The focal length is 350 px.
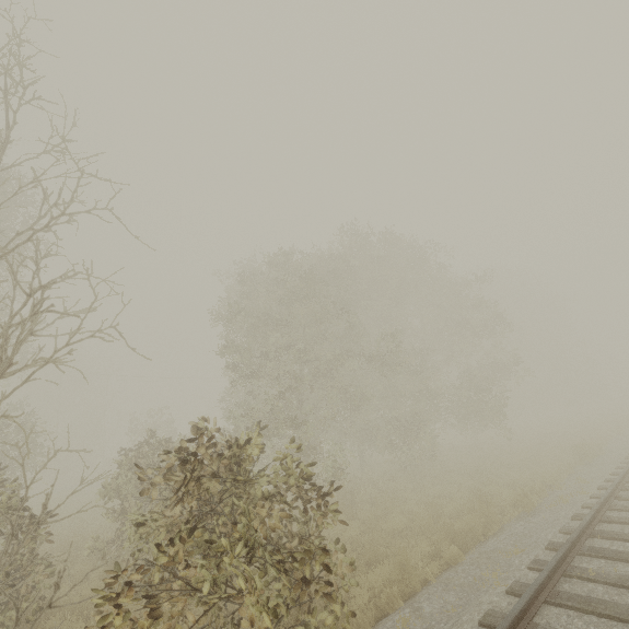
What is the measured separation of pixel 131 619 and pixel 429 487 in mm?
12643

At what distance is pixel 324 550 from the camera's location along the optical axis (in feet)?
14.9

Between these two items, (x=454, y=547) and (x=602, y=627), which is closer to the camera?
(x=602, y=627)

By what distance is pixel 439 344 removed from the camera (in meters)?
24.6

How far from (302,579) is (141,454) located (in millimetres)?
9282

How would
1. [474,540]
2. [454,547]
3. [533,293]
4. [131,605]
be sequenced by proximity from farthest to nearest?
[533,293] > [474,540] > [454,547] > [131,605]

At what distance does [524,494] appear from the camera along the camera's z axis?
407 inches

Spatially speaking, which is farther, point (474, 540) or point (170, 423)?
point (170, 423)

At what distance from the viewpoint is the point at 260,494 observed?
5007mm

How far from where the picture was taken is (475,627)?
489 cm

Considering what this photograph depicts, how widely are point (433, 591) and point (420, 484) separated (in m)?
9.77

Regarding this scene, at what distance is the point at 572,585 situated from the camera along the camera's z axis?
556 centimetres

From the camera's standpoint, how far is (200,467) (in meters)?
4.51

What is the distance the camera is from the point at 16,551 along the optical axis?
16.0 ft

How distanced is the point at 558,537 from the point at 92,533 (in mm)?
15515

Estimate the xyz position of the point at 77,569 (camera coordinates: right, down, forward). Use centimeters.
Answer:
(-666, 716, 1005)

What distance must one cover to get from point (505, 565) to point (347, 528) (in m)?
4.67

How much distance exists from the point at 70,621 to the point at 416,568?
7.01 meters

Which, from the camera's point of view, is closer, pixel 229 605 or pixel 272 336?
pixel 229 605

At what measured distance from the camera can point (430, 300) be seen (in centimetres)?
2543

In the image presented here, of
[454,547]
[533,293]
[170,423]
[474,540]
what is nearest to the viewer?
[454,547]
